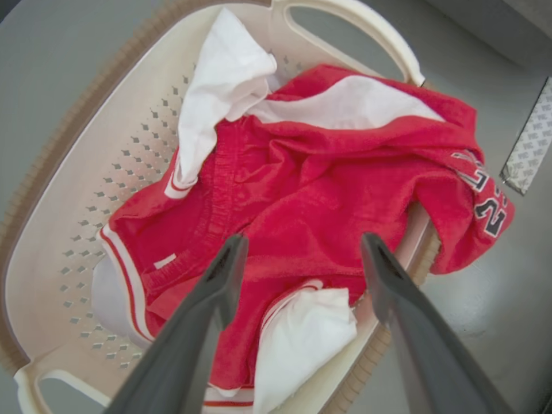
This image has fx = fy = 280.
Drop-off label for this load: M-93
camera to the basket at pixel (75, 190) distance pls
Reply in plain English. Roughly 21.5 cm.
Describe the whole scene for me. A cream laundry basket with perforated sides sits on a grey floor, holding red and white clothing. Part of the red fabric hangs over the rim on the right. Two dark gripper fingers reach in from the bottom of the view.
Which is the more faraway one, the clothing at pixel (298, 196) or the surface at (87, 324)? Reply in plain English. The surface at (87, 324) is farther.
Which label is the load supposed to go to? The load goes to M-93.
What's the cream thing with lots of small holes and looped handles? It's a laundry basket.
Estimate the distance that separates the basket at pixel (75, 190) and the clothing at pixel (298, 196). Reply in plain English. They're about 16.5 cm apart.
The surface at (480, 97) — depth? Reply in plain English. Depth: 35.1 cm.
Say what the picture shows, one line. A gripper is positioned over a laundry basket with red and white clothes in it.
